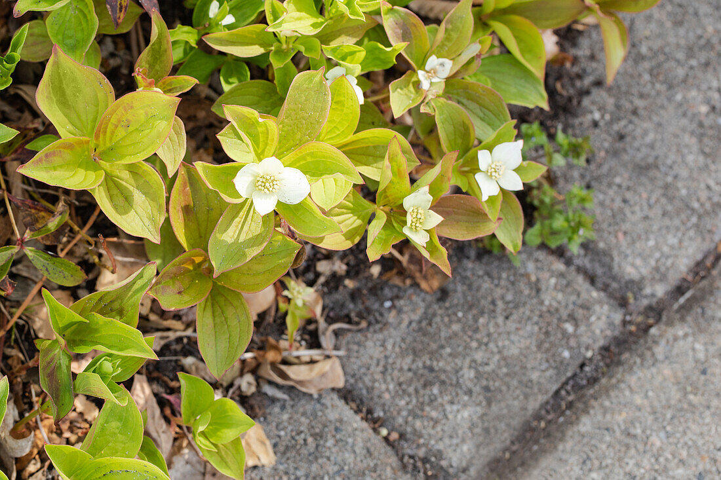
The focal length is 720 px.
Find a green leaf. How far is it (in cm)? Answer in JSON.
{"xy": [119, 470], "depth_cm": 24.2}
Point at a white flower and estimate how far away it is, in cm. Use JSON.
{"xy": [271, 184], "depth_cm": 24.4}
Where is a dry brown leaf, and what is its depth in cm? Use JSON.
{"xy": [305, 374], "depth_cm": 32.9}
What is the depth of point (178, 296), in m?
0.262
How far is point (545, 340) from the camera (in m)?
0.354
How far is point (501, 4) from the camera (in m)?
0.316
